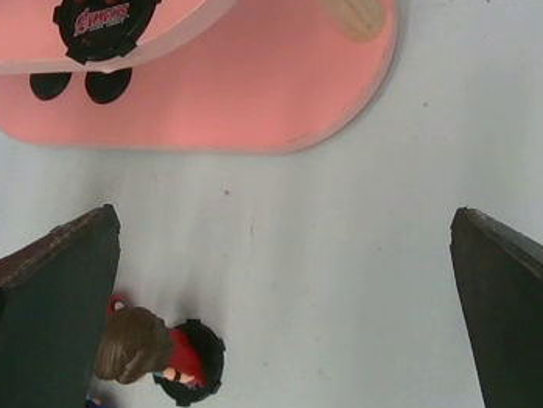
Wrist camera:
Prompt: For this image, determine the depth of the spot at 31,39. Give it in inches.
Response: 11.7 inches

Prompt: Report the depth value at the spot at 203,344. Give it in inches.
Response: 17.2 inches

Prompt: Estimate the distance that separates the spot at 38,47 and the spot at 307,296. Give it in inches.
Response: 9.1 inches

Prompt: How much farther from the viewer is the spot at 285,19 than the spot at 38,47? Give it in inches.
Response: 5.4 inches

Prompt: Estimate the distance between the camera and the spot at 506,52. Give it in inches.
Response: 15.2 inches

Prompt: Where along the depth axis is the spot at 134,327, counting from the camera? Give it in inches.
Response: 14.6 inches

